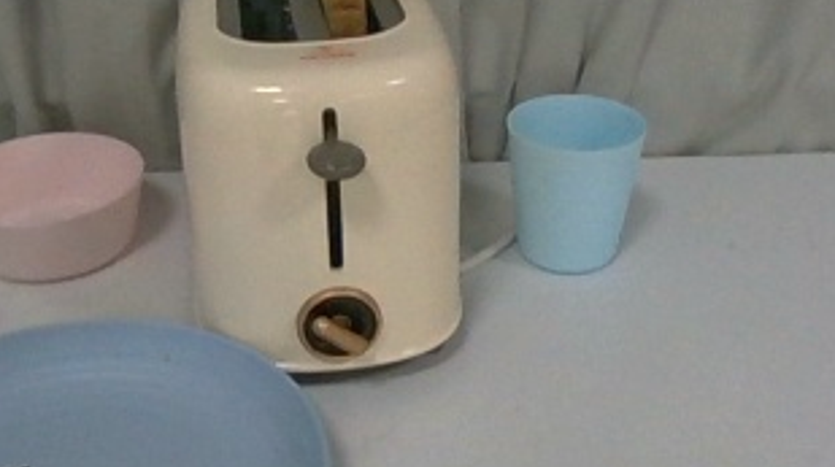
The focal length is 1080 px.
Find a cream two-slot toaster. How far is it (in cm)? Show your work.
Pixel: (322, 147)
Opposite edges: (186, 163), (458, 153)
Apparent size = √((458 − 186)² + (163 − 153)²) = 272 px
True size ≈ 12.4 cm
Depth = focal length × true size ÷ apparent size = 1080 × 12.4 ÷ 272 = 49.2 cm
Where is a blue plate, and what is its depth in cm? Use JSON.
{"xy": [176, 457], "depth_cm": 47.9}
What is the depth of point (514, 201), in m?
0.621
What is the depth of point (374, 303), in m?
0.501
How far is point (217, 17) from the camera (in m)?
0.527
